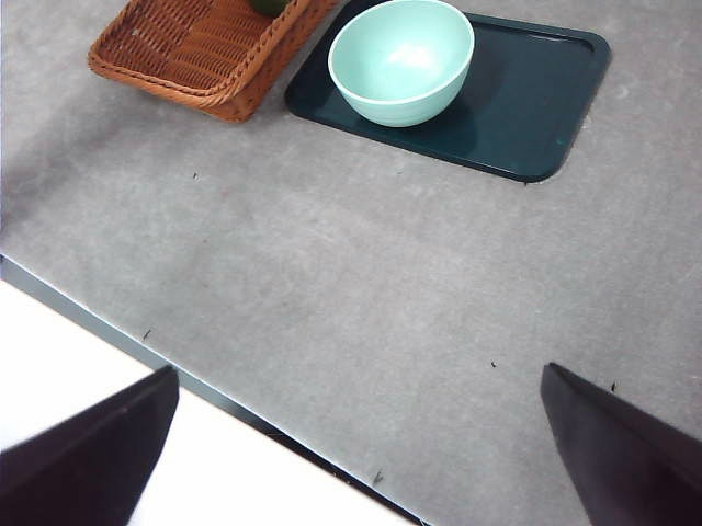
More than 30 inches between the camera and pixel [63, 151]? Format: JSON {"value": false}
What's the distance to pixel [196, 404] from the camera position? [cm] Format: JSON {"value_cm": 37.5}
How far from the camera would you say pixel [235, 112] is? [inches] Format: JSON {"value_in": 18.5}
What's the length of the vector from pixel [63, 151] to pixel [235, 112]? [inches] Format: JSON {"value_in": 8.1}
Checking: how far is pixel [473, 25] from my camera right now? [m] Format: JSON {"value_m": 0.482}
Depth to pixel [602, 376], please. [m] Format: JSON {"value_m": 0.322}
